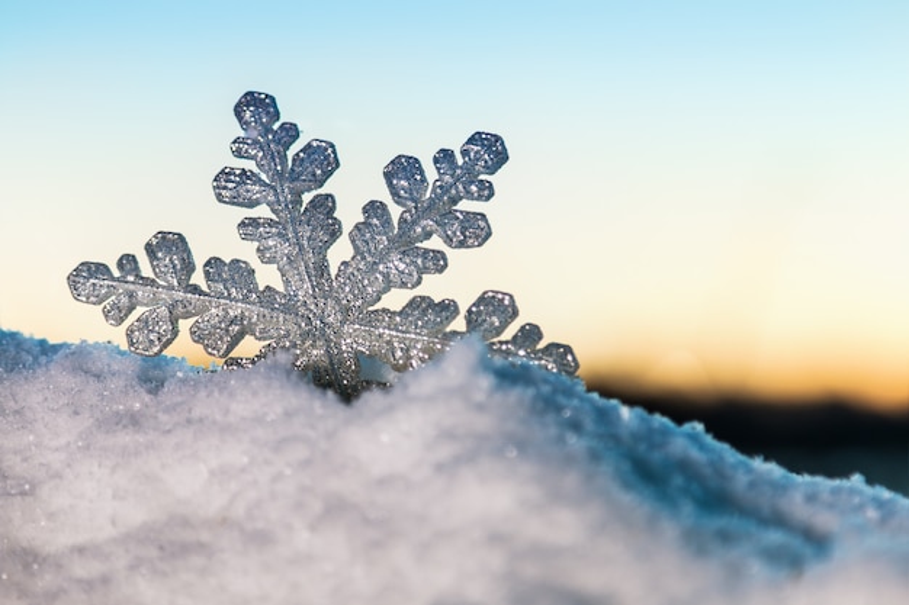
Q: Give the depth of the spot at pixel [259, 511] relative to the camera. Use millimetres. Roughly is fine. Format: JSON
A: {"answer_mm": 207}
Q: Tell me the distance from the viewpoint to the silver glitter snowflake near [304, 267]. Use millimetres. Roughly is fine. Format: JSON
A: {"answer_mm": 248}
Q: So how far away from us is the spot at pixel [707, 488] in this picture (millimetres)? Roughly is fine. Format: JSON
A: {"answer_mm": 202}
Q: What distance is the spot at pixel [401, 332] from the camera at (millimetres)? Roughly is fine. Format: JSON
A: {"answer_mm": 243}
Q: How far off is the spot at pixel [555, 433] from whoever took this picture (millimetres)? Roughly is fine. Format: JSON
A: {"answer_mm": 199}
